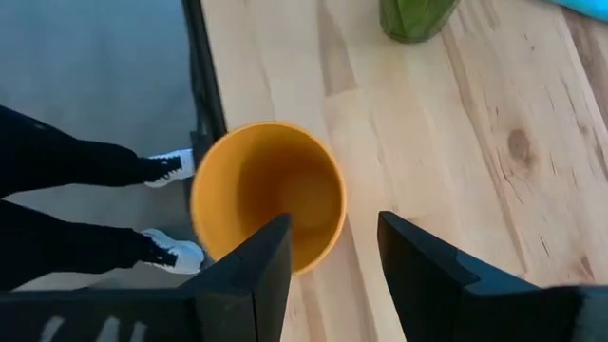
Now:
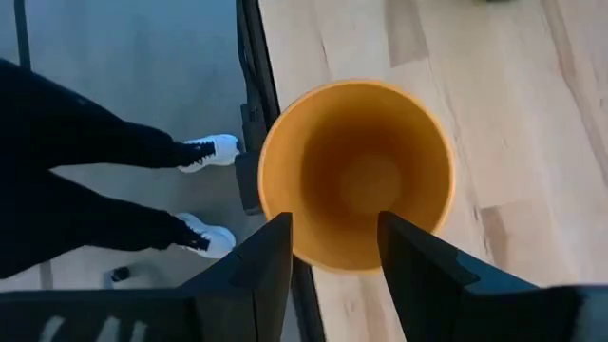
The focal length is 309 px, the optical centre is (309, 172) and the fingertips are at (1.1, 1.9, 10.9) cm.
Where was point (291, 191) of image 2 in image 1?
[227, 213]
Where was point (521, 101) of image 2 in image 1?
[432, 126]
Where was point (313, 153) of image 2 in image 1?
[248, 177]
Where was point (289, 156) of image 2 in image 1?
[223, 182]
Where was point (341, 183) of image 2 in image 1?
[281, 201]
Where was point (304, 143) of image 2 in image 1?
[238, 170]
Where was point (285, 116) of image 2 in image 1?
[215, 148]
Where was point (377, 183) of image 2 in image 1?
[313, 200]
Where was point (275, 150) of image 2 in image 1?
[208, 177]
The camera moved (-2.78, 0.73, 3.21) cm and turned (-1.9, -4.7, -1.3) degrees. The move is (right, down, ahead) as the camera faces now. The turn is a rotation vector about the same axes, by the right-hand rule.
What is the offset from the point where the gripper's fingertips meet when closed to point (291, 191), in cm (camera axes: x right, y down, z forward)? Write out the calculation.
Match in image 1: (227, 213)
Lens distortion: small
With the camera's turn undone = (227, 213) rotated by (1.9, 4.7, 1.3) degrees = (253, 200)
Shift in x = 253 - 291 = -38 px
Pixels from centre = 253 - 309 = -56 px
Depth = (focal length * move right - pixels from centre * move ahead) / shift = (309 * (-2.78) - (-56) * 3.21) / (-38) = (-859.02 - (-179.76)) / (-38) = -679.26 / (-38) = 17.9 cm
Right of the camera = (x - centre x) * depth / focal length = (291 - 309) * 17.9 / 309 = -1.0 cm
Down from the camera = (y - centre y) * depth / focal length = (191 - 172) * 17.9 / 309 = 1.1 cm
Offset = (right, down, depth) - fingertips = (-1.0, 1.1, 17.9) - (1.1, 1.9, 10.9) = (-2.1, -0.8, 7.0) cm
Between the fingers? no
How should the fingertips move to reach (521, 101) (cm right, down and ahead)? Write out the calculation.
Match in image 1: (432, 126)
Lens distortion: small
With the camera's turn undone = (432, 126) rotated by (1.9, 4.7, 1.3) degrees = (464, 117)
Shift in x = 464 - 521 = -57 px
Pixels from centre = 464 - 309 = 155 px
Depth = (focal length * move right - pixels from centre * move ahead) / shift = (309 * (-2.78) - 155 * 3.21) / (-57) = (-859.02 - 497.55) / (-57) = -1356.57 / (-57) = 23.8 cm
Right of the camera: about 16.5 cm
Down from the camera: about -5.6 cm
Offset = (right, down, depth) - fingertips = (16.5, -5.6, 23.8) - (1.1, 1.9, 10.9) = (15.4, -7.5, 12.9) cm
Between the fingers? no
